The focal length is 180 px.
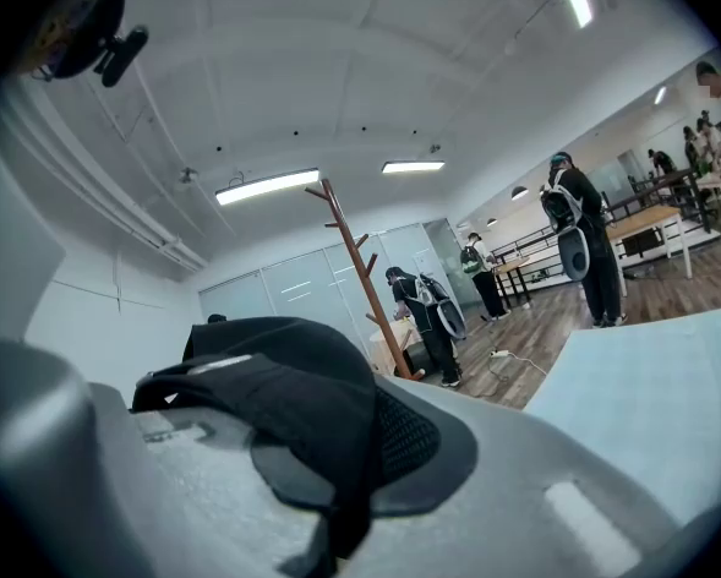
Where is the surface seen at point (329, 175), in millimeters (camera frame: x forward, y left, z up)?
(2911, 559, 1987)

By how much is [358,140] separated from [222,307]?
3.335m

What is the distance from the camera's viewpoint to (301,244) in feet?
9.631

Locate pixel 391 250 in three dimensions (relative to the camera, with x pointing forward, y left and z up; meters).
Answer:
(3.371, -0.572, 0.725)

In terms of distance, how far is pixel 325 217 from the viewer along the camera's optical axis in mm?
3121

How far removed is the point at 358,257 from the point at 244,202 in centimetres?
306.5

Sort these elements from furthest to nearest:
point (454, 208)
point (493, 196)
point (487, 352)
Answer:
point (454, 208) > point (493, 196) > point (487, 352)

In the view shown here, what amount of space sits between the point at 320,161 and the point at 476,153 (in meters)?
3.057

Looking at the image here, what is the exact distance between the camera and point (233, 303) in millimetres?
2485

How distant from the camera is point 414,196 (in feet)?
12.302

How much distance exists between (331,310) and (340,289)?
0.372 meters

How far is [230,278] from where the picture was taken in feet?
8.307

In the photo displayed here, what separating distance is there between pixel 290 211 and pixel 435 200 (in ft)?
10.610

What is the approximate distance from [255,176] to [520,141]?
4.412m

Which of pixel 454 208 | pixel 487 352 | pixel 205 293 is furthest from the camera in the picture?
pixel 454 208

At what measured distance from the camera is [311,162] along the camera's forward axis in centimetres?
251.1

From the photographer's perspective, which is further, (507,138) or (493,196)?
(493,196)

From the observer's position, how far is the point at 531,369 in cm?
123.6

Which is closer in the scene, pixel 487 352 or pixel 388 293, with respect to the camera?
pixel 487 352

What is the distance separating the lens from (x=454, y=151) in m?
3.134

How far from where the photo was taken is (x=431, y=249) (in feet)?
11.874

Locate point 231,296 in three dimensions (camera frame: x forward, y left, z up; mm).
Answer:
(2495, 1942, -131)
